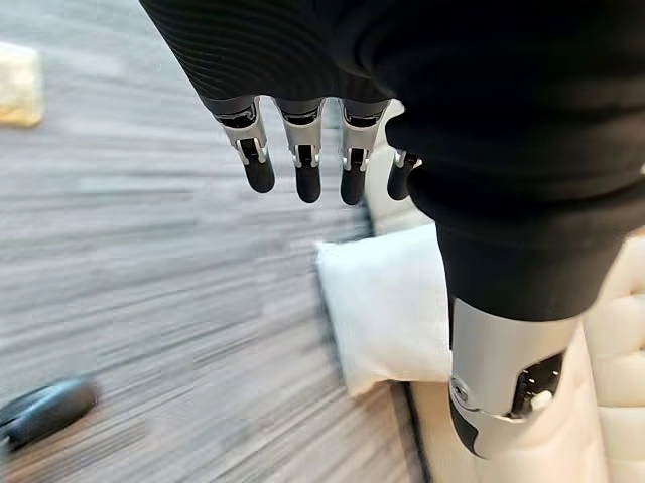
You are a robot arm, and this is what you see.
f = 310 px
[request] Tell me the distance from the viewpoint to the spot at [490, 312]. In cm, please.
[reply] 6.3 cm
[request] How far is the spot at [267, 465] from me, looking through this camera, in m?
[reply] 0.669 m
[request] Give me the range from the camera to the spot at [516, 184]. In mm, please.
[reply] 49 mm
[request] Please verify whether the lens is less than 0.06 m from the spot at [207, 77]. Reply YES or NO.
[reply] NO
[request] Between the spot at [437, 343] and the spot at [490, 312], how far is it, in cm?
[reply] 64.9 cm
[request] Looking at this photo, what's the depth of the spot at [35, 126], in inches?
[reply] 19.1 in
